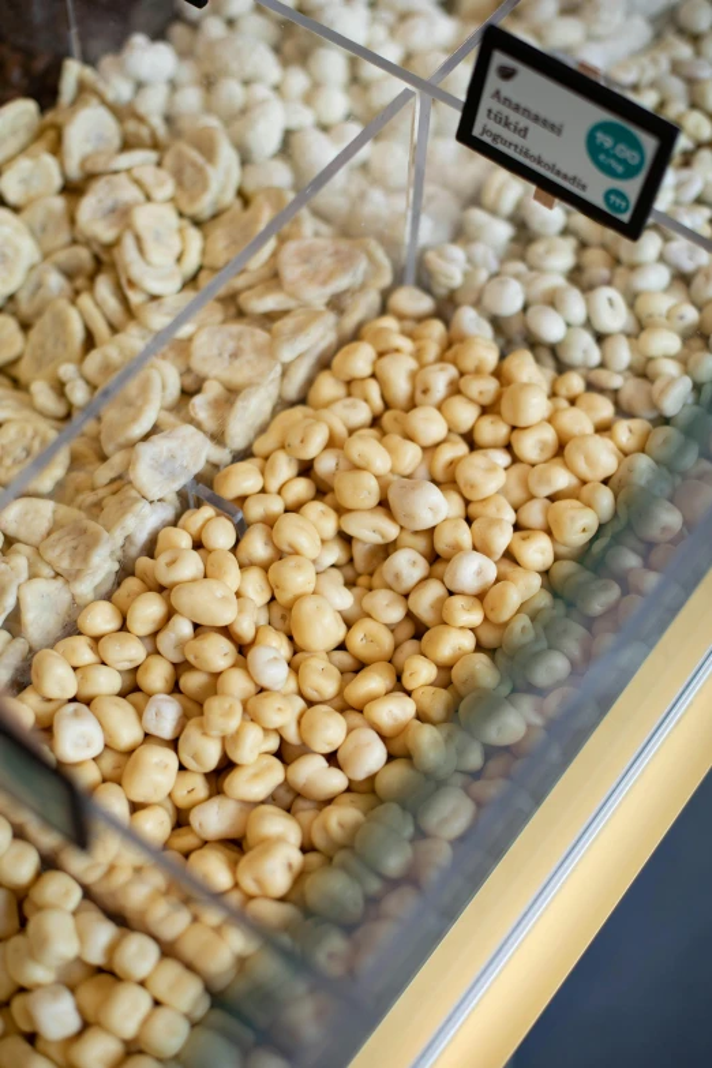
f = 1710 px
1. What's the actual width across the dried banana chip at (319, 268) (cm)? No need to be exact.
3
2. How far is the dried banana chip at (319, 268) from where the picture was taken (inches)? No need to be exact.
26
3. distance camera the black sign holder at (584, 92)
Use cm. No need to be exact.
54
